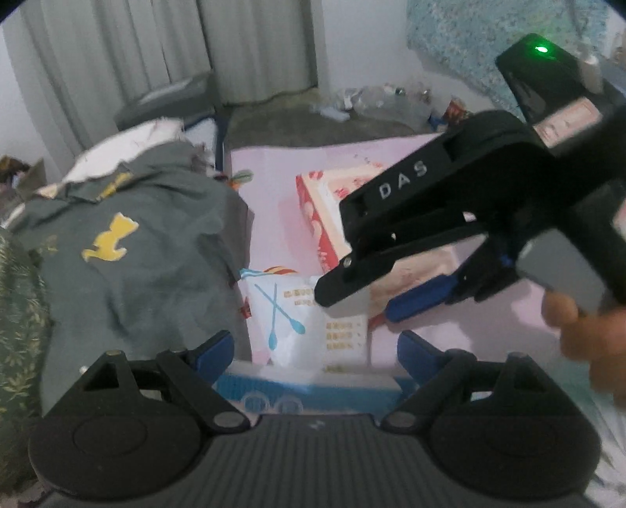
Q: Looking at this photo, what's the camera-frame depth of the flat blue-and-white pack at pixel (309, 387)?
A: 15.4 cm
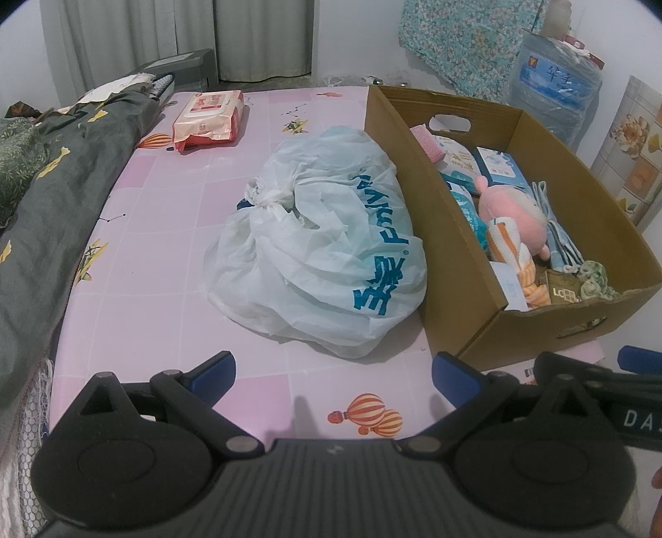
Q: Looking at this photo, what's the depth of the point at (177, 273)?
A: 31.1 cm
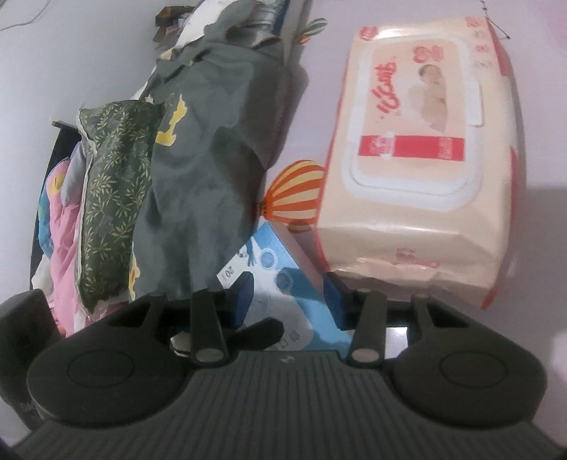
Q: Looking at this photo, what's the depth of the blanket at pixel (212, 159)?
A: 20.8 cm
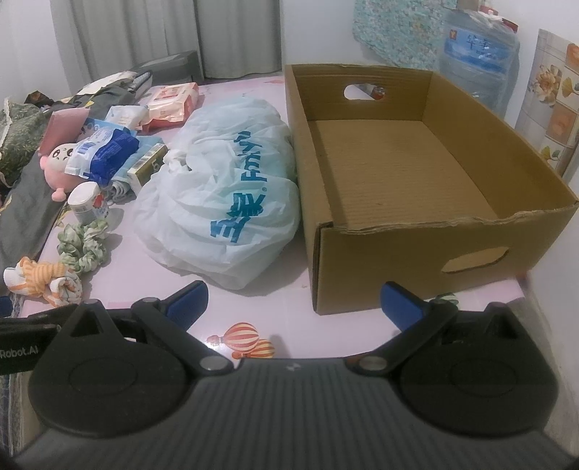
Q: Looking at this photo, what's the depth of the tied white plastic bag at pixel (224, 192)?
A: 21.0 cm
